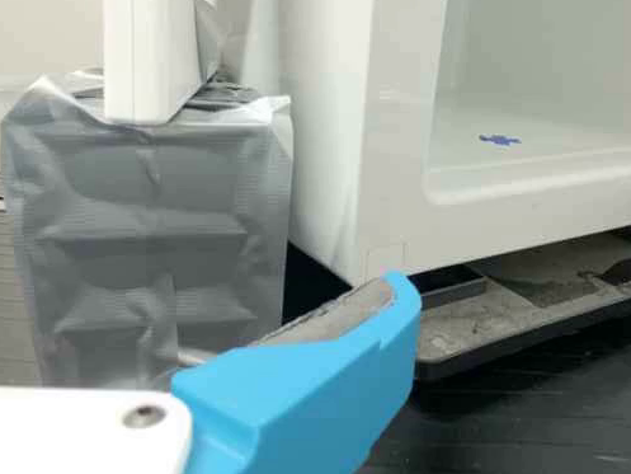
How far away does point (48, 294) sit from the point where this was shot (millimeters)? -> Approx. 200 millimeters
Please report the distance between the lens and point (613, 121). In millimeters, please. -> Approx. 378 millimeters
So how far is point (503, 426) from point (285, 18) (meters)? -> Approx. 0.189 meters
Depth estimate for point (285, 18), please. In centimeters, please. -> Approx. 23.8 centimeters
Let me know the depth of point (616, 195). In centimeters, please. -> Approx. 28.7 centimeters
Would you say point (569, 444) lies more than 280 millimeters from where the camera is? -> No
